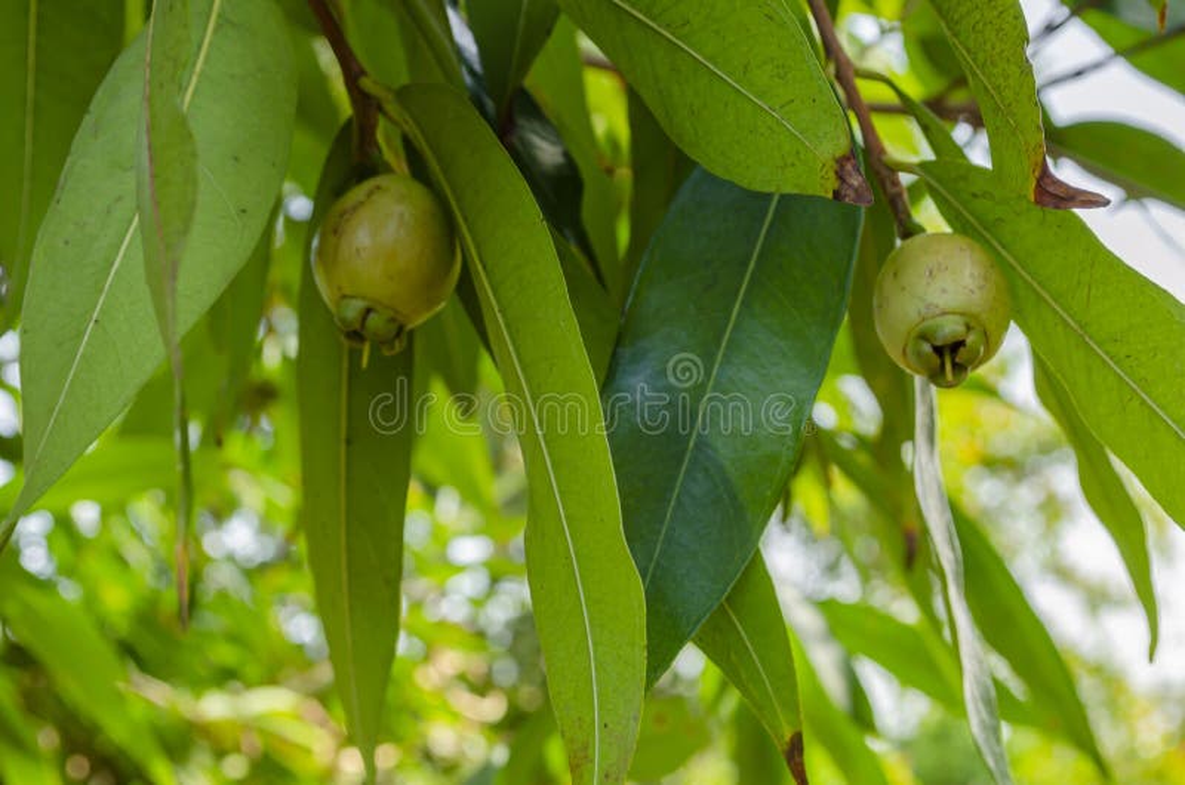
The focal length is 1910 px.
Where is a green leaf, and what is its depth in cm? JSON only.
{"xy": [551, 452], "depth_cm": 44.3}
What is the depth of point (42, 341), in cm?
42.0
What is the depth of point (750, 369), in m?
0.503
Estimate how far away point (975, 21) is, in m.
0.450
